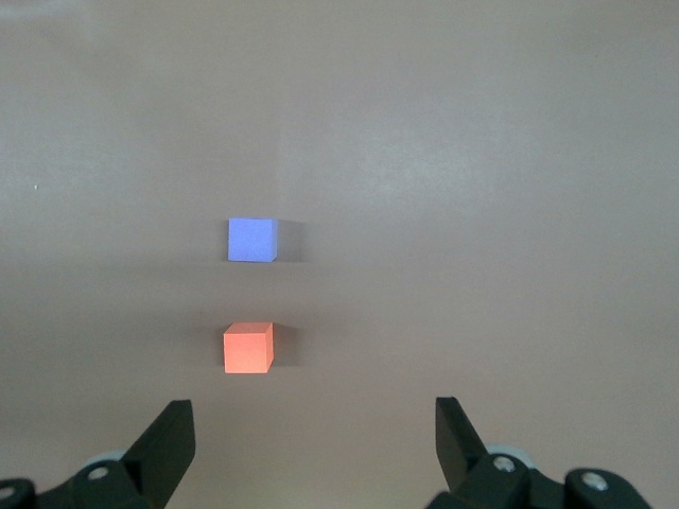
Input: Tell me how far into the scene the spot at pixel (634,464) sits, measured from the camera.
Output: 68.3 cm.
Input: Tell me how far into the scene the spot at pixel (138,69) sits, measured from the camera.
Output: 60.8 cm.
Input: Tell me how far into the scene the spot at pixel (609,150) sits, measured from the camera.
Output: 61.8 cm.
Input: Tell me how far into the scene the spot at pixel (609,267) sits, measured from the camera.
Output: 64.1 cm.
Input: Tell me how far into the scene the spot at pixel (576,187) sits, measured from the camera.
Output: 62.5 cm.
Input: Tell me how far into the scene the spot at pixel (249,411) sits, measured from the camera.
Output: 67.6 cm.
